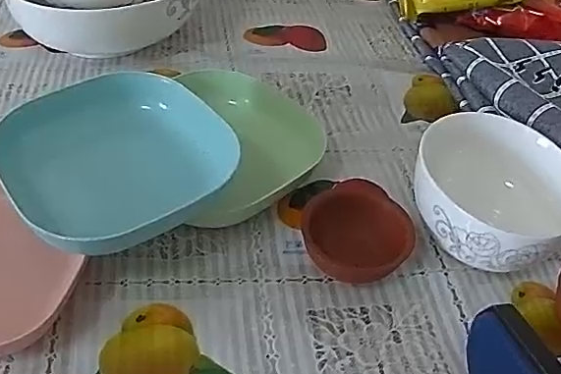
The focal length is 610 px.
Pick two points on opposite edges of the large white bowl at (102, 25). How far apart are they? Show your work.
True span ≈ 16.7 cm
Opposite edges: (13, 19), (198, 0)
Span in the image = √((198 − 13)² + (19 − 0)²) = 186 px
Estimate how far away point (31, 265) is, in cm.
35.4
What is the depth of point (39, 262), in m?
0.354
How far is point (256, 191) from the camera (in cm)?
41.4
